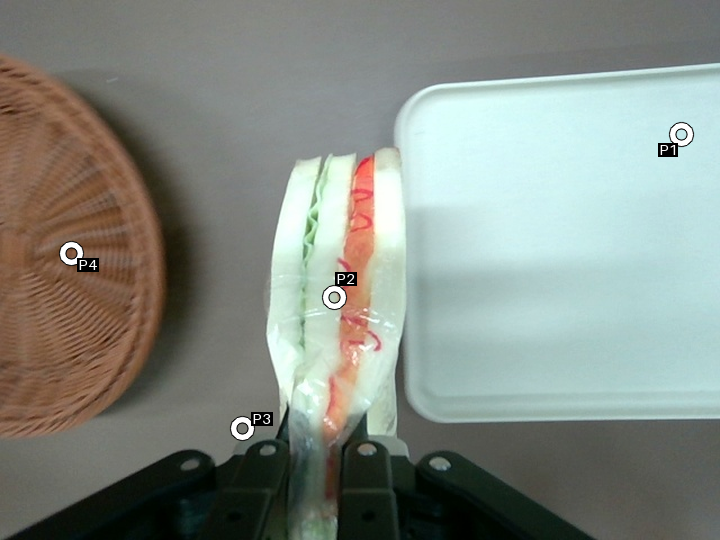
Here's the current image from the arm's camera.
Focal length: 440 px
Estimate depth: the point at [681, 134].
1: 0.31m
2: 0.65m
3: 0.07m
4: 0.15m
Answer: 1: 0.31m
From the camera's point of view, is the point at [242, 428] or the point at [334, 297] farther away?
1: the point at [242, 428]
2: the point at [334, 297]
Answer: 1: the point at [242, 428]
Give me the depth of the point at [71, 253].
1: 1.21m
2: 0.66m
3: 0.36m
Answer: 3: 0.36m
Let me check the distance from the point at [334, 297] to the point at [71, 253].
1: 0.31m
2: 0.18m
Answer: 1: 0.31m
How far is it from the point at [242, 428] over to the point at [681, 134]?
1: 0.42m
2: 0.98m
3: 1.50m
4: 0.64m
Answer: 1: 0.42m
